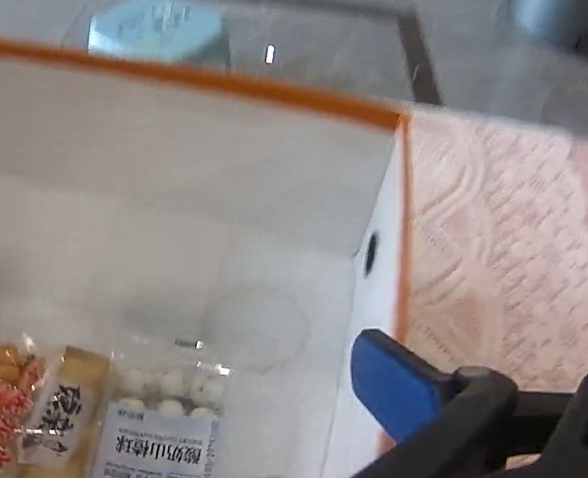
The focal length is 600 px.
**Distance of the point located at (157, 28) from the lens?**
about 95.0 cm

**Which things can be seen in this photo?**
An open white box with an orange rim, some packaged snacks, a pink patterned cloth, a light blue object and a black and blue gripper.

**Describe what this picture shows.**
A black gripper with a blue pad is held at the side of an open white box that has a few wrapped snacks in it, next to a pink patterned cloth.

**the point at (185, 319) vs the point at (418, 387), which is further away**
the point at (185, 319)

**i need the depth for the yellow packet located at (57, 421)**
about 25.9 cm

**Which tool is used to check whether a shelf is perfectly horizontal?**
A spirit level

